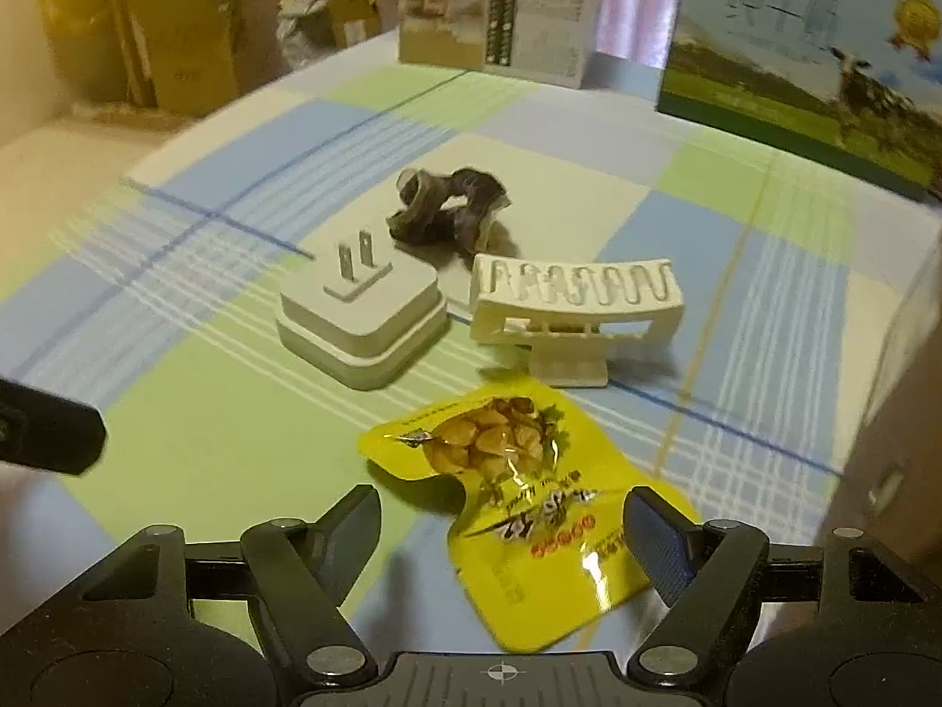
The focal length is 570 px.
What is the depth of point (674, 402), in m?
0.238
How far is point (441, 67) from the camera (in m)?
0.494
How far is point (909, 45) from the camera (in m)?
0.324
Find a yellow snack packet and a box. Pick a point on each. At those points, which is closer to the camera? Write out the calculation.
Yellow snack packet: at (542, 560), depth ≈ 17.7 cm
Box: at (500, 1), depth ≈ 43.4 cm
Compare the depths: 17.7 < 43.4
Answer: yellow snack packet
